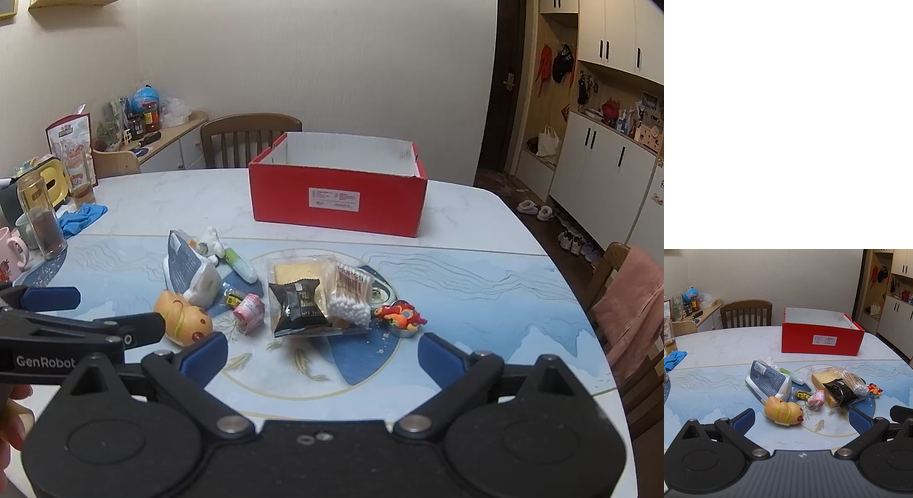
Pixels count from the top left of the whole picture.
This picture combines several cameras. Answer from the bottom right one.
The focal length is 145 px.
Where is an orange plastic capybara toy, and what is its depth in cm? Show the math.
Location: (783, 410)
Endpoints: (764, 406), (803, 418)
Size in the image = √((803 − 764)² + (418 − 406)²) = 41 px
Actual size ≈ 7.7 cm
Depth = focal length × actual size ÷ size in the image = 145 × 7.7 ÷ 41 = 27.2 cm
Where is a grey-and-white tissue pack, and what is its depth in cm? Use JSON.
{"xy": [770, 381], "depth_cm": 31.6}
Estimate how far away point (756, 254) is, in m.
0.86
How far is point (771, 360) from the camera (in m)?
0.39
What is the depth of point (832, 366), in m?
0.47
